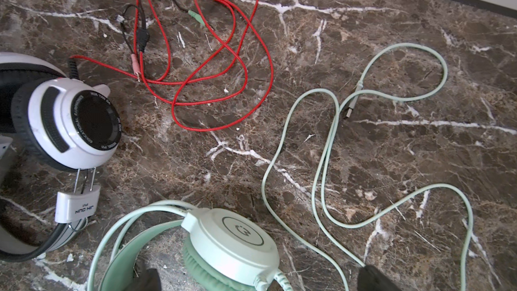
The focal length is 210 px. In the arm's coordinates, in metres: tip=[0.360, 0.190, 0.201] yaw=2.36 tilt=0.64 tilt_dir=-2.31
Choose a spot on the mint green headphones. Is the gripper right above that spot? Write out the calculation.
Mint green headphones: at (233, 242)
Spot straight below the gripper: (262, 227)
Gap right in the image ~ -0.025 m
Gap up in the image ~ -0.005 m
Image right, in the arm's axes = (cos(yaw), sin(yaw)) = (cos(2.36), sin(2.36)) = (-0.710, 0.704)
Image up, in the arm's axes = (-sin(yaw), cos(yaw)) = (-0.704, -0.710)
Move = gap right * image right + gap up * image up = -0.025 * (-0.710, 0.704) + (-0.005) * (-0.704, -0.710) = (0.021, -0.014) m
New position = tip + move = (0.360, 0.190) + (0.021, -0.014) = (0.381, 0.176) m
Distance to move = sqrt(0.021**2 + (-0.014)**2) = 0.025 m
Lined up (within 0.02 m)? 0.025 >= 0.02, so no
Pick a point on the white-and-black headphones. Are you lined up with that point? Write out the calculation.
White-and-black headphones: at (68, 125)
Spot straight below the gripper: (262, 227)
Gap right in the image ~ -0.185 m
Gap up in the image ~ 0.097 m
Image right, in the arm's axes = (cos(yaw), sin(yaw)) = (cos(2.36), sin(2.36)) = (-0.710, 0.704)
Image up, in the arm's axes = (-sin(yaw), cos(yaw)) = (-0.704, -0.710)
Move = gap right * image right + gap up * image up = -0.185 * (-0.710, 0.704) + 0.097 * (-0.704, -0.710) = (0.063, -0.199) m
New position = tip + move = (0.360, 0.190) + (0.063, -0.199) = (0.423, -0.009) m
Distance to move = sqrt(0.063**2 + (-0.199)**2) = 0.209 m
Lined up (within 0.02 m)? 0.209 >= 0.02, so no
